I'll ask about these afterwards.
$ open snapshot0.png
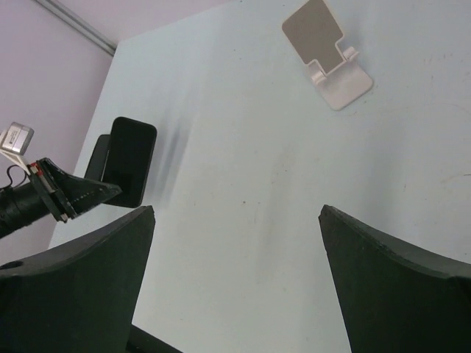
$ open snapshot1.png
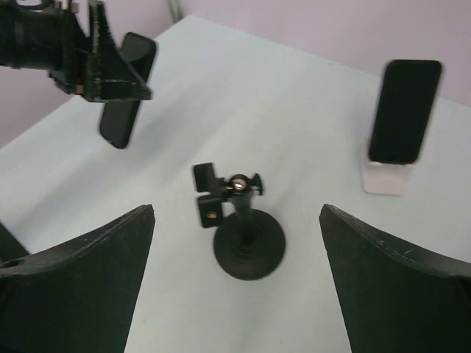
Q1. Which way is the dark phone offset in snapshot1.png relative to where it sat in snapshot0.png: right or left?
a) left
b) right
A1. b) right

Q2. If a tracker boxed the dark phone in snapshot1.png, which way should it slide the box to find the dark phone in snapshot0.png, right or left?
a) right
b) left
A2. b) left

